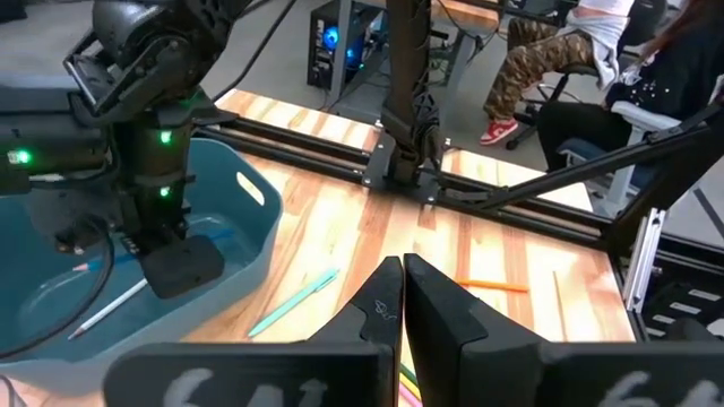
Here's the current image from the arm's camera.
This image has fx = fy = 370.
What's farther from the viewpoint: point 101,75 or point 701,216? point 701,216
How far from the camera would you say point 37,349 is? roughly 357 millimeters
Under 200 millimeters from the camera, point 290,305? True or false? false
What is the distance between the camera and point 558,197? roughly 687 millimeters
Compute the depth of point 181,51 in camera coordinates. roughly 236 millimeters
